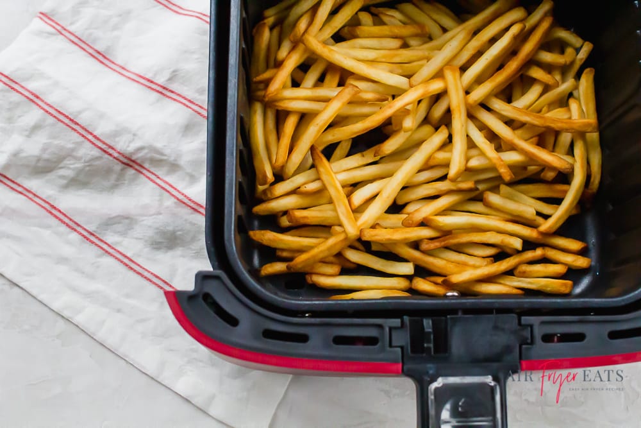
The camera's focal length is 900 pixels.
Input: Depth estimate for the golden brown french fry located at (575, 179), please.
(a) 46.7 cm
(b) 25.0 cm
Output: a
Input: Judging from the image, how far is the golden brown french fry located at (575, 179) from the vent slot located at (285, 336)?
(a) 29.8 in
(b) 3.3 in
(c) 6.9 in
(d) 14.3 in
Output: c
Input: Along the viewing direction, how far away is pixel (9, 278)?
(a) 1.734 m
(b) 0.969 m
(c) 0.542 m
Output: c
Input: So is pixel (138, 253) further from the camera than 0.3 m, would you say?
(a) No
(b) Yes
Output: b
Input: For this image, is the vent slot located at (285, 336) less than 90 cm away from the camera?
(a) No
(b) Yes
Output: b
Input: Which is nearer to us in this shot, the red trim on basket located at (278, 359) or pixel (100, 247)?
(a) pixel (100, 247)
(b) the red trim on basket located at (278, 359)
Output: b
